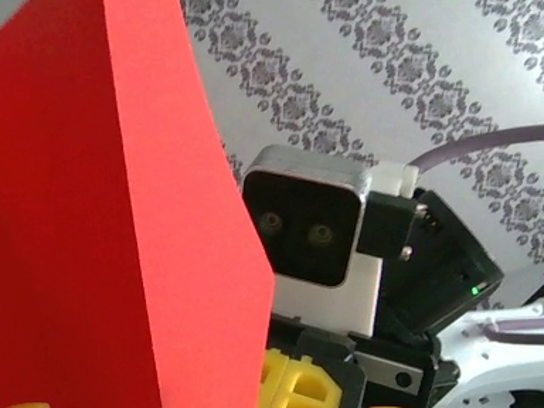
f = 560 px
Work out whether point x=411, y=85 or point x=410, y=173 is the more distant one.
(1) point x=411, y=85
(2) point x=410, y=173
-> 1
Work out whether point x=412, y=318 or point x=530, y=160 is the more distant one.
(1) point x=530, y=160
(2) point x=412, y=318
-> 1
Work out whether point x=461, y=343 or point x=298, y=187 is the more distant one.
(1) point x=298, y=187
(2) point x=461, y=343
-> 2
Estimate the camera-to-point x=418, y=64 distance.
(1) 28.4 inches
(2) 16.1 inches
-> 1
